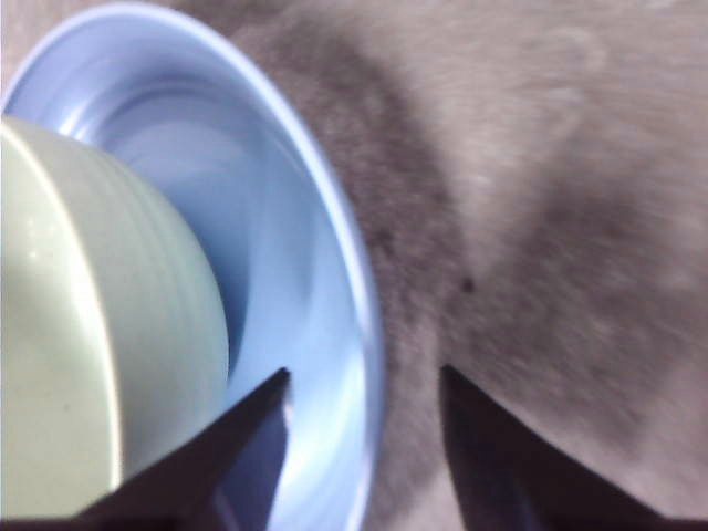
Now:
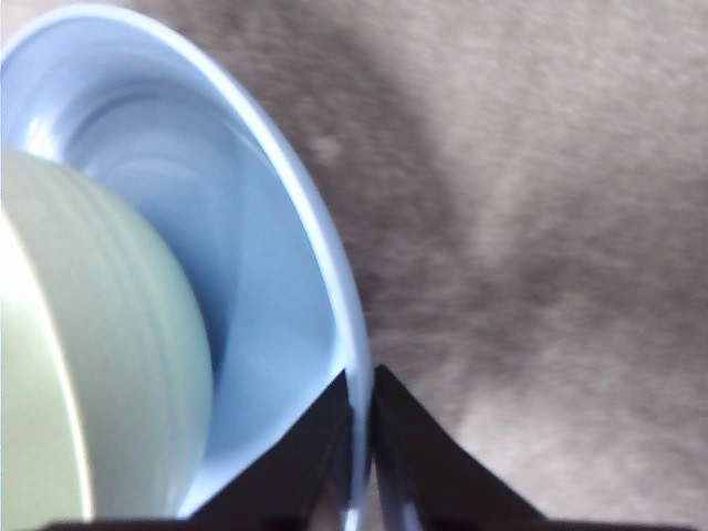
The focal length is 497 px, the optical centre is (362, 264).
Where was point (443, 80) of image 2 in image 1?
out of view
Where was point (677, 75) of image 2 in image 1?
out of view
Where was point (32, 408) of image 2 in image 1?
out of view
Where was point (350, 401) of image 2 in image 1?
on the gripper
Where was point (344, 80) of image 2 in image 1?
out of view
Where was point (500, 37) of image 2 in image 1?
out of view
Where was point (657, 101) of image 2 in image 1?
out of view
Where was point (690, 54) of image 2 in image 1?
out of view
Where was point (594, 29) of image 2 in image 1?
out of view
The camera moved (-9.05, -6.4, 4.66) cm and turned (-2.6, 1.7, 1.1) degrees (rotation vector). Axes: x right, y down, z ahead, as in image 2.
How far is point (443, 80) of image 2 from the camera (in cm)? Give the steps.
In image 1: out of view, so can't triangulate
Depth by eye ~ 11.3 cm
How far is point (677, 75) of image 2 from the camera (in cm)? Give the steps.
In image 1: out of view, so can't triangulate
Depth by eye ~ 9.2 cm
